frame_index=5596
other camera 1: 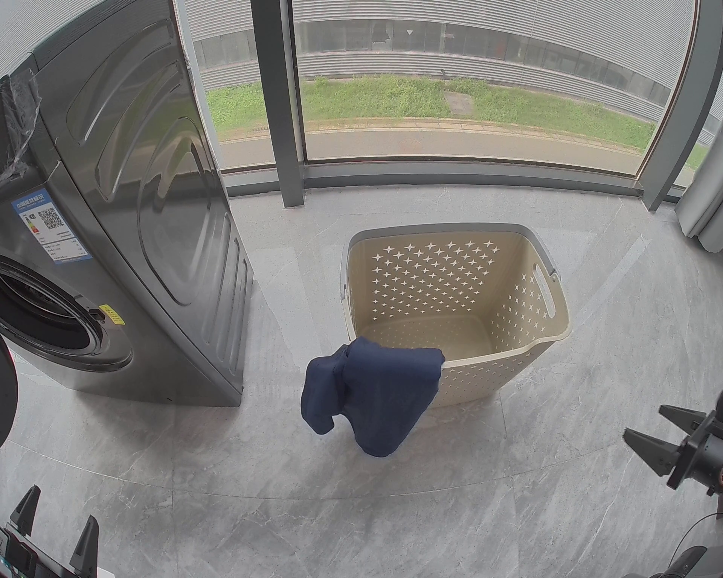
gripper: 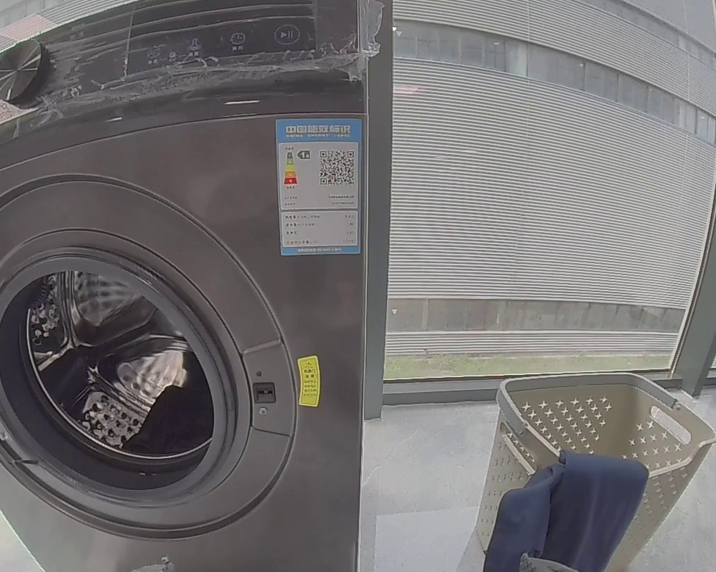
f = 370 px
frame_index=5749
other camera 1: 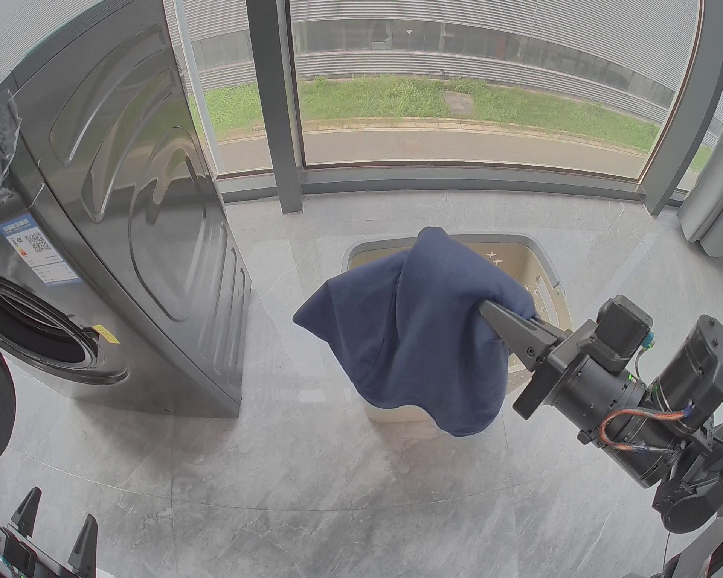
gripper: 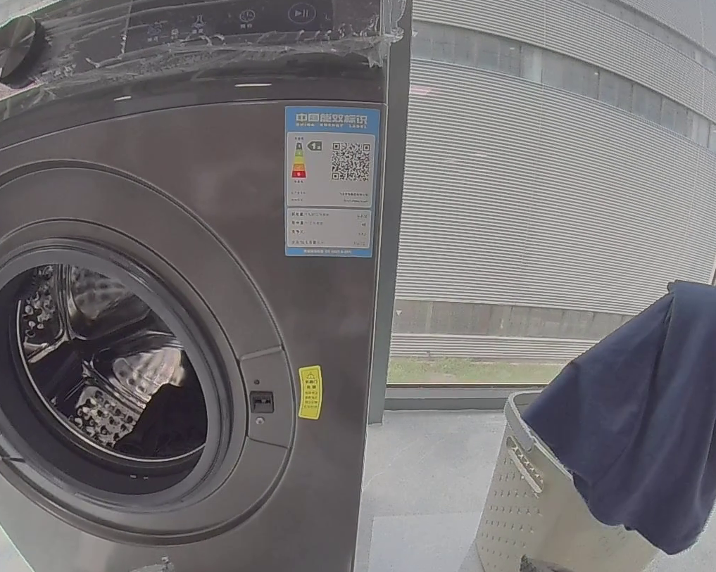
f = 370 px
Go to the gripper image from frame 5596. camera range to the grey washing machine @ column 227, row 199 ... 29.4 cm
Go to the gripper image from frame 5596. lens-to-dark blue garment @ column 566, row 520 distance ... 36.7 cm
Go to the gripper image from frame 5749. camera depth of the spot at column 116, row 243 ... 27.9 cm
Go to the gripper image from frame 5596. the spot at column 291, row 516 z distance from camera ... 38.0 cm
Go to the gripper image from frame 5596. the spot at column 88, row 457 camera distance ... 39.1 cm
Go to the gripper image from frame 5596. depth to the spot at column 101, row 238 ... 29.8 cm
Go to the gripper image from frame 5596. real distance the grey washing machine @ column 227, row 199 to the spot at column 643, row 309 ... 164.1 cm
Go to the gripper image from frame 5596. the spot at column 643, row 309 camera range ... 131.0 cm
